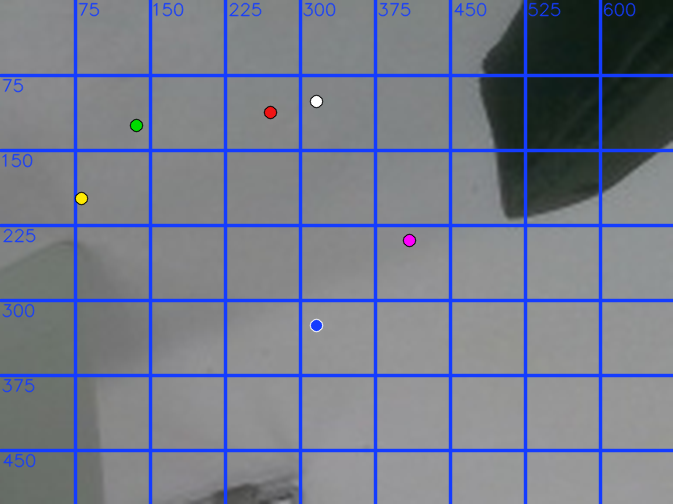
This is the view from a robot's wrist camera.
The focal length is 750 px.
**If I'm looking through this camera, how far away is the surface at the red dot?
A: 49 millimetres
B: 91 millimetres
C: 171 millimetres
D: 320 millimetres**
C

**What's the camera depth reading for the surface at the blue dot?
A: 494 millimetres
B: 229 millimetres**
B

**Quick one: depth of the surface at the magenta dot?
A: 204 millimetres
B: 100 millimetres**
A

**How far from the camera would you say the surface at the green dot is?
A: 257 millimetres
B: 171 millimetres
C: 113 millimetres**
B

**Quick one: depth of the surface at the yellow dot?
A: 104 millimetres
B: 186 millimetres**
B

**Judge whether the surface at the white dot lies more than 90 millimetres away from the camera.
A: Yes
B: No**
A

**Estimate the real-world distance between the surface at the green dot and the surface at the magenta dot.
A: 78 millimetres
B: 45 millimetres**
A

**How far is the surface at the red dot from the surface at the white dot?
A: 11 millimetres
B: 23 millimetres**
A

